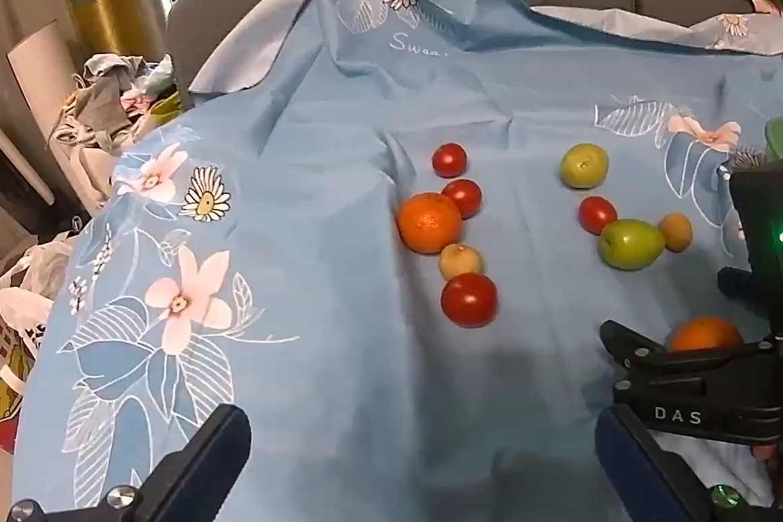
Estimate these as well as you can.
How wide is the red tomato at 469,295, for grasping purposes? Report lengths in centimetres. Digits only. 3.1
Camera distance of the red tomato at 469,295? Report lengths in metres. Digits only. 0.223
